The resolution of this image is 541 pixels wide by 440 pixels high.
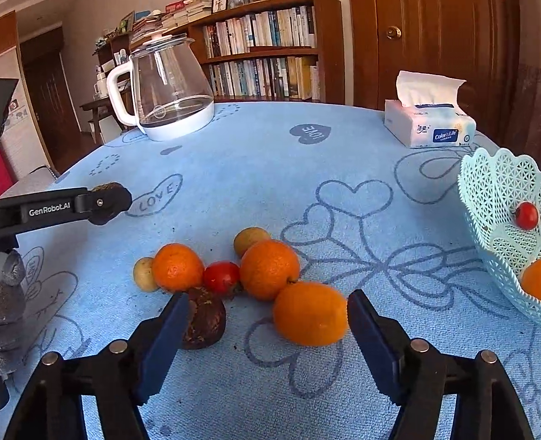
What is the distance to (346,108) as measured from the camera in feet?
1.43

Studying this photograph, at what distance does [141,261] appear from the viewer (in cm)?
17.8

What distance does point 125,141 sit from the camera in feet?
1.46

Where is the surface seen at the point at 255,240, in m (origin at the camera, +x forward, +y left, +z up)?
(0.186, 0.010, -0.015)

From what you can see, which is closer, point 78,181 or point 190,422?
point 190,422

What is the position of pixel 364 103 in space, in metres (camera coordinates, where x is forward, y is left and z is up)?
(1.141, -0.469, 0.584)

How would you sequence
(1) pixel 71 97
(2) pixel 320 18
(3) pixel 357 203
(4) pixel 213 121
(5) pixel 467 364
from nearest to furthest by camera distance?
(5) pixel 467 364 < (3) pixel 357 203 < (4) pixel 213 121 < (2) pixel 320 18 < (1) pixel 71 97

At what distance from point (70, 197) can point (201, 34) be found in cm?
154.4

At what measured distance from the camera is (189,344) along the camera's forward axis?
5.28 inches

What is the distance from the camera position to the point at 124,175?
1.095 ft

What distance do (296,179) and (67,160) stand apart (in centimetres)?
393.9

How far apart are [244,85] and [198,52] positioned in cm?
37.4

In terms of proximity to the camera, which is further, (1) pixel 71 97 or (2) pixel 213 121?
(1) pixel 71 97

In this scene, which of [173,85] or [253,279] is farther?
[173,85]

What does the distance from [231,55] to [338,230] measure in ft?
4.26

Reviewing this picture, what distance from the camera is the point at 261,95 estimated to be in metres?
1.27

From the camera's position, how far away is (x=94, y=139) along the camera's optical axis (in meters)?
2.70

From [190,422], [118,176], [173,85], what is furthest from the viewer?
[173,85]

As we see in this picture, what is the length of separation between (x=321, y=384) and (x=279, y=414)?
0.03 m

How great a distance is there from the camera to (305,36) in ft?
3.09

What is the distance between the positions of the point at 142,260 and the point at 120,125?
3.19 metres

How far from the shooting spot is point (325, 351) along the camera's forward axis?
0.14m

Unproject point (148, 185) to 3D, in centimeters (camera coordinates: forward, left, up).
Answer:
(30.3, 15.5, 4.5)
